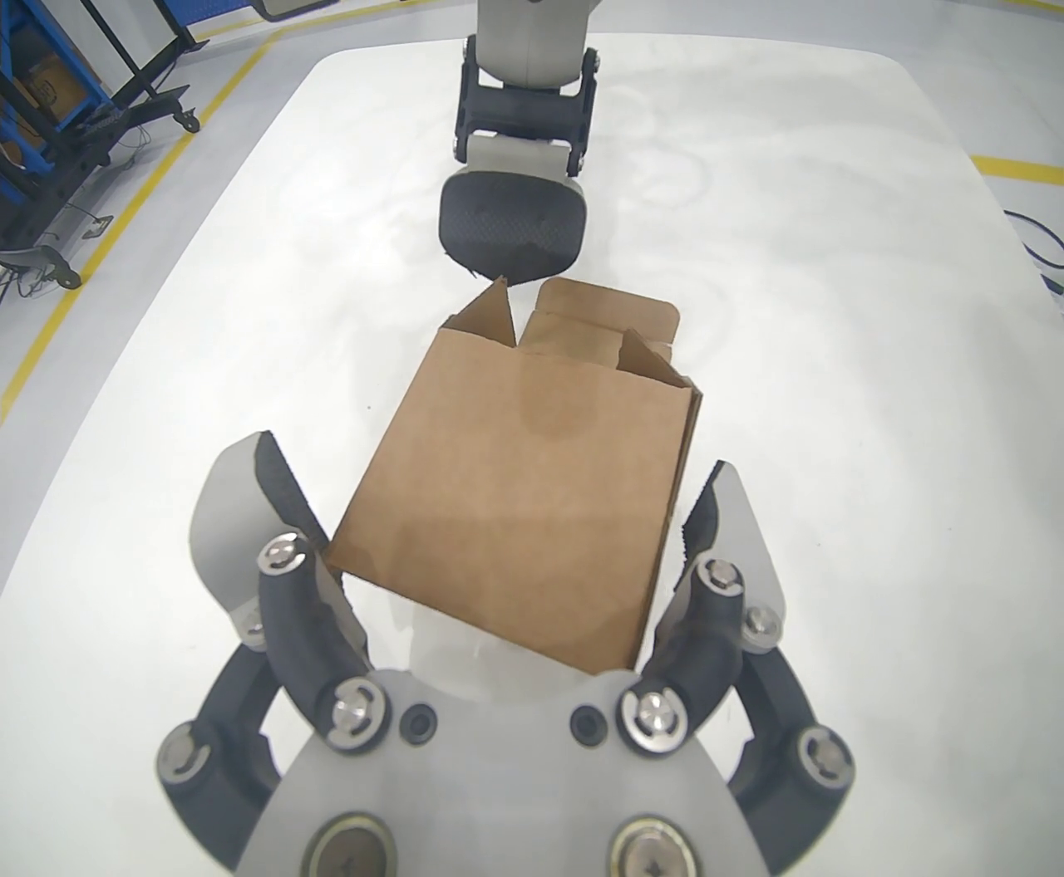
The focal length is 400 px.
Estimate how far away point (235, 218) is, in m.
0.298
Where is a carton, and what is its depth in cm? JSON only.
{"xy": [532, 474], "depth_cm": 9.7}
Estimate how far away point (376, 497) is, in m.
0.102
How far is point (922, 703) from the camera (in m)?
0.135
